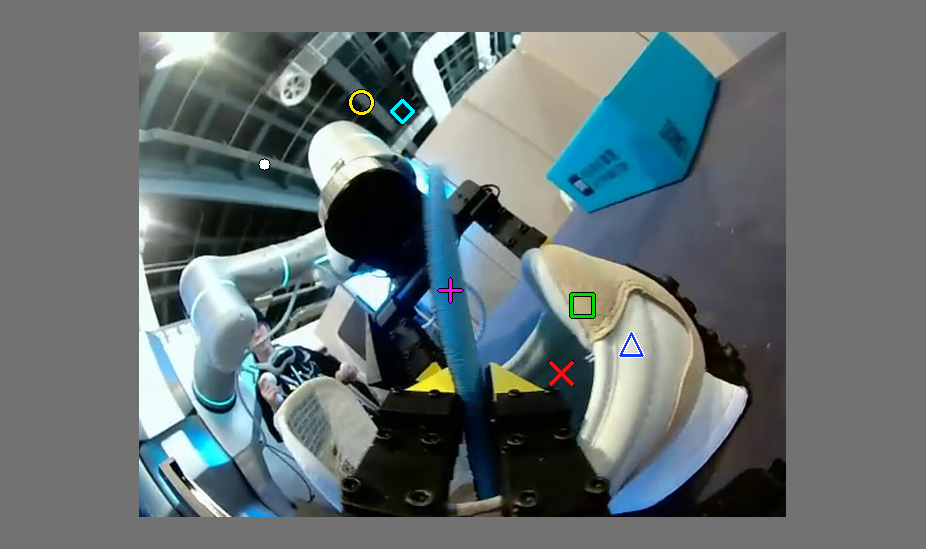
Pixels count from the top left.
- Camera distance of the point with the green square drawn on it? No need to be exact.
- Its depth is about 91 millimetres.
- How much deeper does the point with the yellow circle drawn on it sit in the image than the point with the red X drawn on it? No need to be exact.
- Roughly 3964 millimetres farther from the camera.
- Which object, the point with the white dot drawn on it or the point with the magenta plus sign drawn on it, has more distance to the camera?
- The point with the white dot drawn on it is more distant.
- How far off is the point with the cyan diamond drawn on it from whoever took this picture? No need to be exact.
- Its depth is about 5021 millimetres.
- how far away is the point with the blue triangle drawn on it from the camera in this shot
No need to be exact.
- Roughly 79 millimetres.
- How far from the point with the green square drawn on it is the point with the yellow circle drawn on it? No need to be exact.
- About 5708 millimetres apart.
